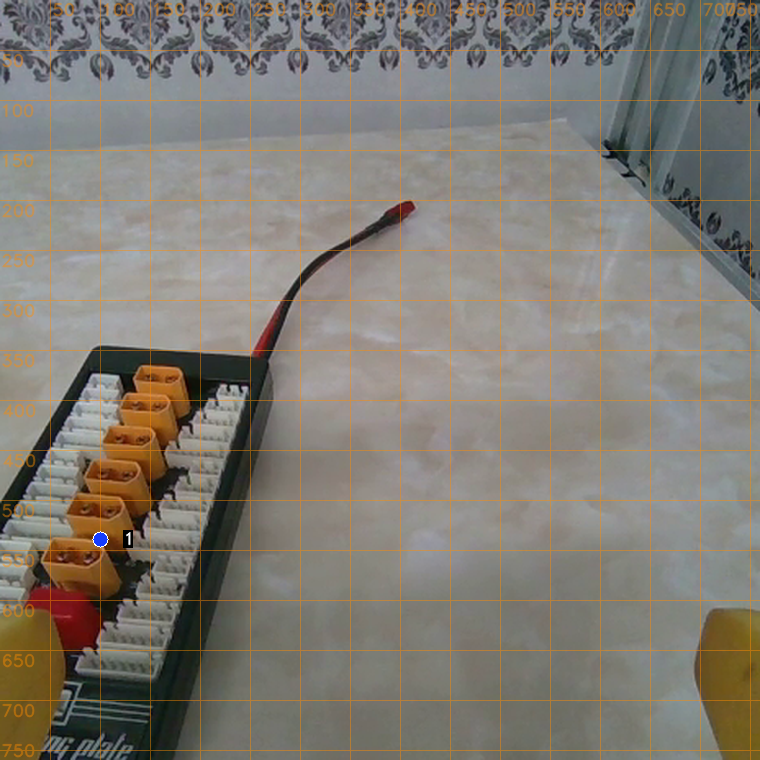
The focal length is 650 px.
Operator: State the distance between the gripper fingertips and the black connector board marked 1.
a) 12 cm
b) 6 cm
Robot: a
